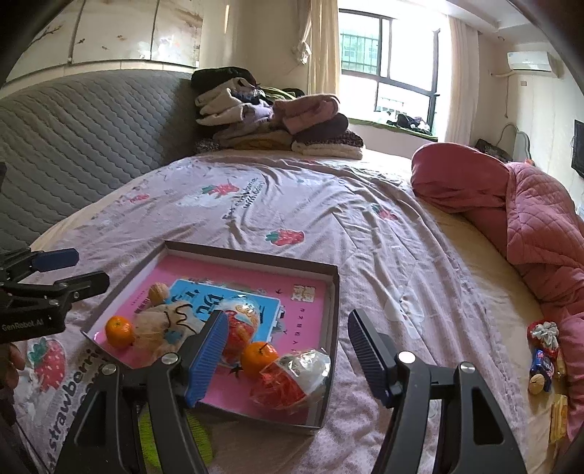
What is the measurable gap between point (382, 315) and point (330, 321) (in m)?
0.081

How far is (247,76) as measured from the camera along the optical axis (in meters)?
1.052

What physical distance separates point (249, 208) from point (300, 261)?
0.244m

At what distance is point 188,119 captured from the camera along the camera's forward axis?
3.512 feet

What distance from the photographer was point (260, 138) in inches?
44.74

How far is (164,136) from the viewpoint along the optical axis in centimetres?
92.5

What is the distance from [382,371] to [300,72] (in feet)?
9.456

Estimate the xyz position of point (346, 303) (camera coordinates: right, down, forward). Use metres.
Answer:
(0.078, 0.066, 0.298)

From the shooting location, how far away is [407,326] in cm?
25.2

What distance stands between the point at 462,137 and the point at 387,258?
280.3cm

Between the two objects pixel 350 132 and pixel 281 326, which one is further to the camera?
pixel 350 132

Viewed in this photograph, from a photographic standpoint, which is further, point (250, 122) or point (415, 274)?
point (250, 122)

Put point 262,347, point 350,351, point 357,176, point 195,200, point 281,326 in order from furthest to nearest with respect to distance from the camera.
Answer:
point 357,176 > point 195,200 > point 281,326 > point 350,351 > point 262,347

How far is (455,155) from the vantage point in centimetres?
54.2

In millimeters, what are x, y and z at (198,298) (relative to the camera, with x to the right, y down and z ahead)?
(-126, 60, 289)

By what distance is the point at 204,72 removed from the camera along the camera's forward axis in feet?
3.263

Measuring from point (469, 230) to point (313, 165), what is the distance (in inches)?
23.10

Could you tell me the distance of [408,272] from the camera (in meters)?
0.351

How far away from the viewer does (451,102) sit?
5.394 ft

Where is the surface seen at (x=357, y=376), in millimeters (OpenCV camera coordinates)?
(73, 130, 208)

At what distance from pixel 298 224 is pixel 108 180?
2.670 ft

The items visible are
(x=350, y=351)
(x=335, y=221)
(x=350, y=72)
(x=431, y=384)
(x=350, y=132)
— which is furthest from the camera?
(x=350, y=72)

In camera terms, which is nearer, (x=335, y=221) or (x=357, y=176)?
(x=335, y=221)
